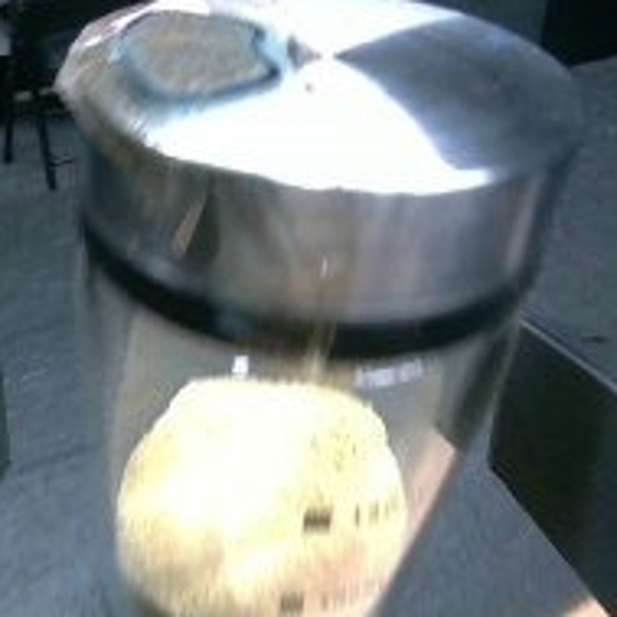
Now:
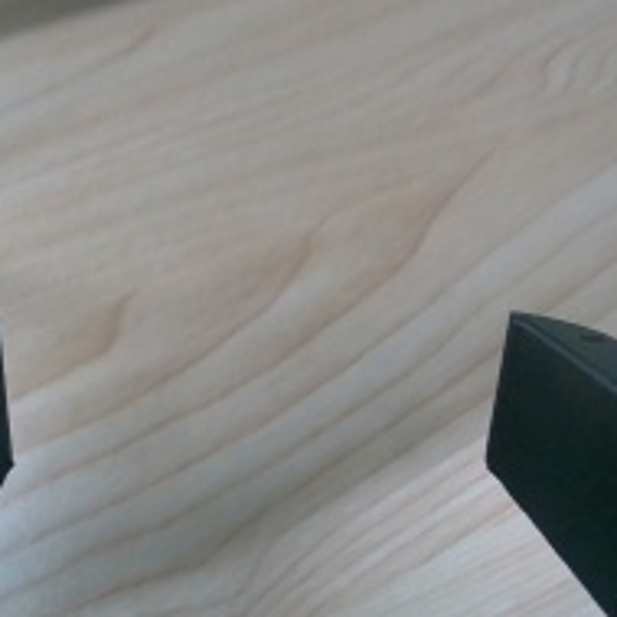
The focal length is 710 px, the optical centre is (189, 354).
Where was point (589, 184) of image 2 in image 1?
out of view
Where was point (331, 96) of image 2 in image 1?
out of view
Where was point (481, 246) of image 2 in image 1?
out of view
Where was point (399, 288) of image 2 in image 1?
out of view
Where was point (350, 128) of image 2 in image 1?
out of view
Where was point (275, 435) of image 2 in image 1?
out of view
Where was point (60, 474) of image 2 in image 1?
out of view
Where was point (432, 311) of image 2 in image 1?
out of view
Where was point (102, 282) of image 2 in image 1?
out of view
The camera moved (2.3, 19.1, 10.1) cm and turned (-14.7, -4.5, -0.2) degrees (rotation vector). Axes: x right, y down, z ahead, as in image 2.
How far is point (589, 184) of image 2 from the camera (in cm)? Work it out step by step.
Same point in image 1: out of view, so can't triangulate
Depth by eye ≈ 18.1 cm
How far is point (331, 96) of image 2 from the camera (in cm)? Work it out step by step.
Same point in image 1: out of view, so can't triangulate
Depth by eye ≈ 21.7 cm
